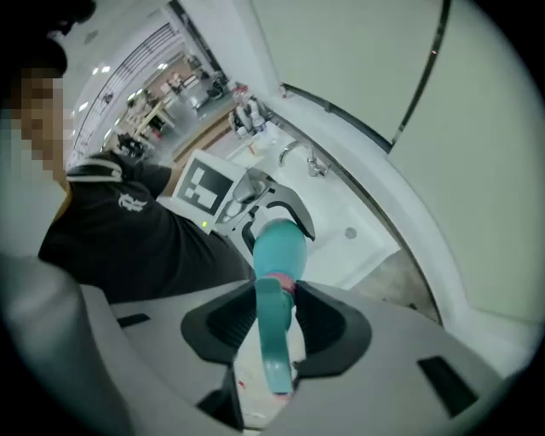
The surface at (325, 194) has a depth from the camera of 591 millimetres.
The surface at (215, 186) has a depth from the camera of 143 millimetres.
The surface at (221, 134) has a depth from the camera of 2164 millimetres.
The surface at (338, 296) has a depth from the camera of 65 millimetres.
